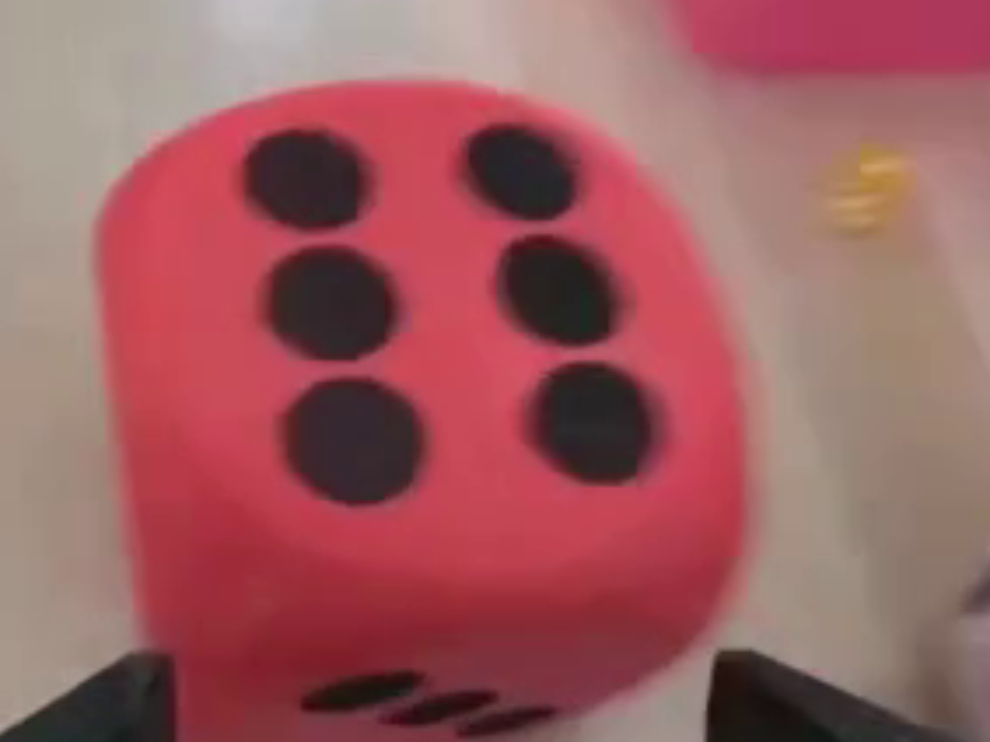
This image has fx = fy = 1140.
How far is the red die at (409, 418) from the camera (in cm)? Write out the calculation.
True size ≈ 8.0 cm
Opposite edges: (120, 459), (740, 372)
Apparent size = √((740 − 120)² + (459 − 372)²) = 626 px
Depth = focal length × true size / apparent size = 1140 × 8.0 / 626 = 14.6 cm
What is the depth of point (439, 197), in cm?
14.9
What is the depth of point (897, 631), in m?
0.22
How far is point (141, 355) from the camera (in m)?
0.14
